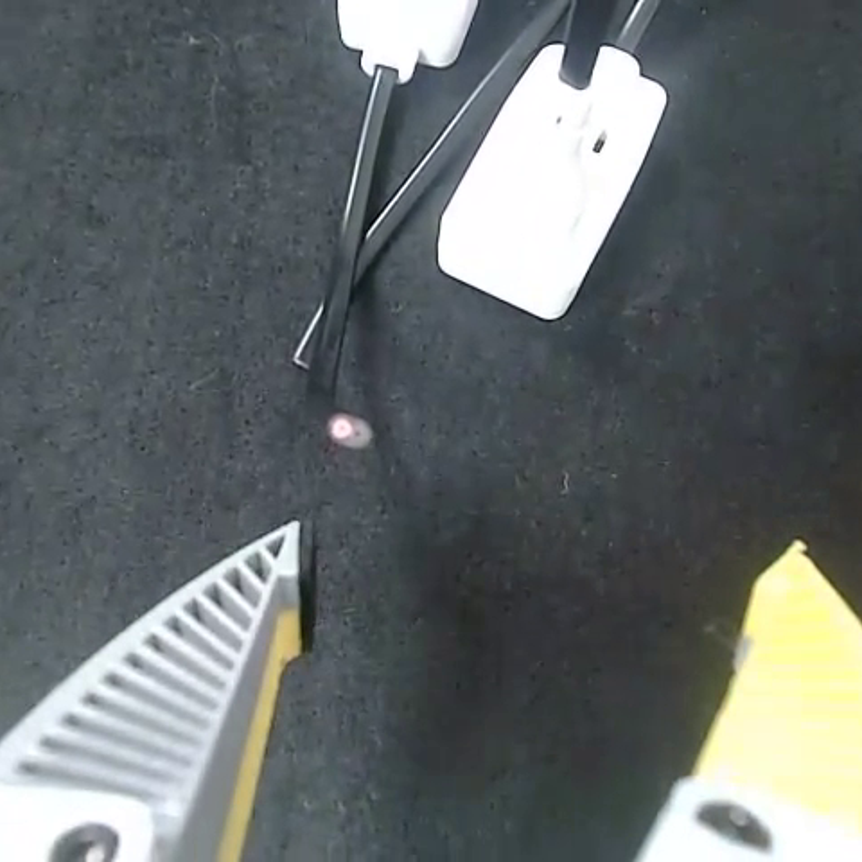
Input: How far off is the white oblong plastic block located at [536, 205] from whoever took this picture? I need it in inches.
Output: 5.9
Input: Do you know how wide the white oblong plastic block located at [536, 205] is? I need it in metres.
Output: 0.029
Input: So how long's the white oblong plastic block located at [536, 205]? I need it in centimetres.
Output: 5.5
